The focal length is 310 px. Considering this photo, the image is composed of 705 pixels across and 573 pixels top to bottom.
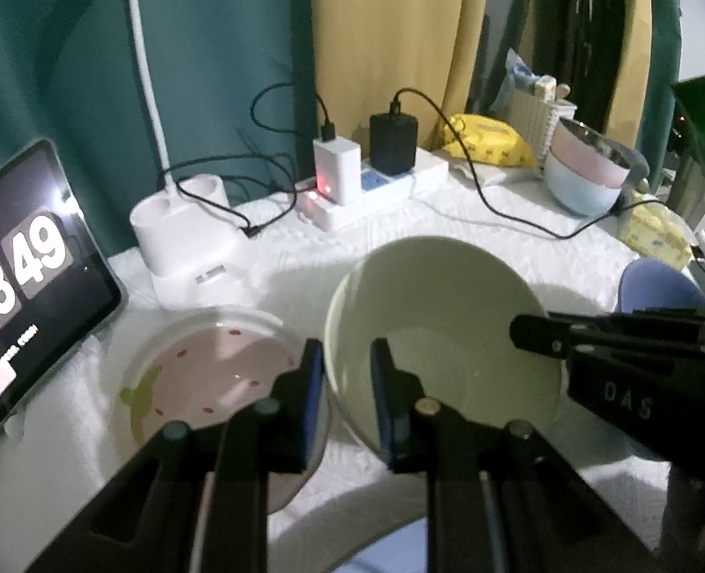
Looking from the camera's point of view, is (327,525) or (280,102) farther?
(280,102)

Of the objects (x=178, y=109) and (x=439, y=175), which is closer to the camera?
(x=178, y=109)

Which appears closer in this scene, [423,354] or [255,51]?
[423,354]

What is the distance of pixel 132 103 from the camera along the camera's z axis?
166 mm

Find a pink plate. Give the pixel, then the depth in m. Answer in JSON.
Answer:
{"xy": [217, 374], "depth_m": 0.173}

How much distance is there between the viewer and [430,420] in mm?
74

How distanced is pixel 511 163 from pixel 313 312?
0.328m

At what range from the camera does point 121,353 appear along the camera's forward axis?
0.624ft

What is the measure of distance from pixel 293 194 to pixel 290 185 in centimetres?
2.4

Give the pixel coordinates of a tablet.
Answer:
(7, 280)

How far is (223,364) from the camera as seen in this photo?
0.171m

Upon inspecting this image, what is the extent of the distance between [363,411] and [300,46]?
12.90 inches

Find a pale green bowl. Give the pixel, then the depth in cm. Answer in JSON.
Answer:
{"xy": [447, 329], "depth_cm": 18.2}

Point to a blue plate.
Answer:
(377, 564)

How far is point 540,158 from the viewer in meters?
0.382

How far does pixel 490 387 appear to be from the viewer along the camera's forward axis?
15.5 centimetres

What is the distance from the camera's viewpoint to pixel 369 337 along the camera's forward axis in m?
0.163

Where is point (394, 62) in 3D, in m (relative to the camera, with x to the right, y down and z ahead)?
(0.048, -0.241, 0.264)

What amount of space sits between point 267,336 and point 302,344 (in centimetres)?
2.4

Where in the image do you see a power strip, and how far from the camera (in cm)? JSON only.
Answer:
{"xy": [367, 195], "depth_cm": 29.4}

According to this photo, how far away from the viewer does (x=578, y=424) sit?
0.515 ft

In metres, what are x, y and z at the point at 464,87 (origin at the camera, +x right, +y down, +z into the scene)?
(0.154, -0.267, 0.331)
